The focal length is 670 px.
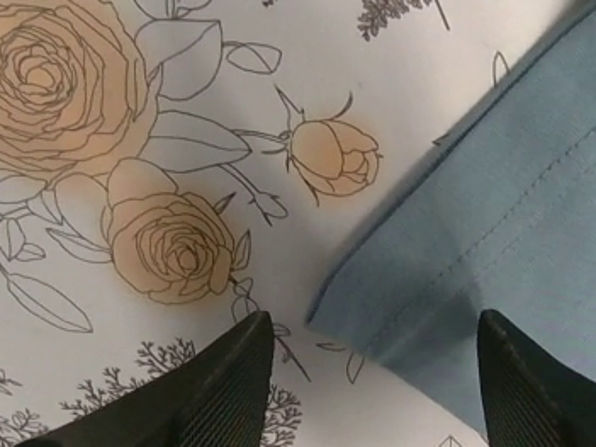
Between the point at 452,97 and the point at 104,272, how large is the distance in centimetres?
8.2

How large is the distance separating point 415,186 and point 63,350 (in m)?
0.087

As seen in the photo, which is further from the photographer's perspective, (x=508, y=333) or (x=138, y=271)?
(x=138, y=271)

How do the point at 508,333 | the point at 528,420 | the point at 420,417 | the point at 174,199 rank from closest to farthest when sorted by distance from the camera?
the point at 528,420 < the point at 508,333 < the point at 174,199 < the point at 420,417

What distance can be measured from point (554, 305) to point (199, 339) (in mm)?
83

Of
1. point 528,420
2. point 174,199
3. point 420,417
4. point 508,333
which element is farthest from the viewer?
point 420,417

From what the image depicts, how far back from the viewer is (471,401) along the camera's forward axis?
0.537 ft

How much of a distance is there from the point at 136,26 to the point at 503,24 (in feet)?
0.226

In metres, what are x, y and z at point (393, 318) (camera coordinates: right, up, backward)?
(0.022, -0.022, -0.153)

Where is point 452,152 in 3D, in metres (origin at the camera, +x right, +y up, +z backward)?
(0.032, 0.015, -0.136)

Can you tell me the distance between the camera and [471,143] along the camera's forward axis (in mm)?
135

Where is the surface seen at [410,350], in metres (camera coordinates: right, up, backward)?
(0.027, -0.030, -0.157)

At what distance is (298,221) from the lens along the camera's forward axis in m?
0.143

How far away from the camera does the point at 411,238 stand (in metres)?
0.145

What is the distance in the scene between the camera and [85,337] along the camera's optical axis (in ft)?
0.507

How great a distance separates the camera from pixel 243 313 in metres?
0.153

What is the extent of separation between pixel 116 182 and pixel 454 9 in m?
0.075

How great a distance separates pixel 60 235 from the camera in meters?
0.144

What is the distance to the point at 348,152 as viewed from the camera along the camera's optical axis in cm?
13.7

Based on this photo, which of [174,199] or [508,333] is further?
[174,199]

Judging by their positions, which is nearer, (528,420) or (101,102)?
(528,420)

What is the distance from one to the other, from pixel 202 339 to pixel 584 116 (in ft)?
0.318

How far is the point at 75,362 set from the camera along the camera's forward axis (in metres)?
0.157
